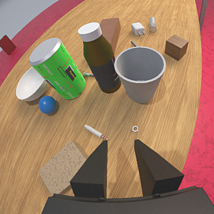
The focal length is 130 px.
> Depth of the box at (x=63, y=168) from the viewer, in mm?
185
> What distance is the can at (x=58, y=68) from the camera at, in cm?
19.2
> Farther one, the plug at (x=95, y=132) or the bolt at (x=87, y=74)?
bolt
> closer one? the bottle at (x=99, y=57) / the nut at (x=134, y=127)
bottle
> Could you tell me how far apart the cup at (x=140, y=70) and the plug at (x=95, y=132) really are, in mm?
139
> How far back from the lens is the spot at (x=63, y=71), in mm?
202
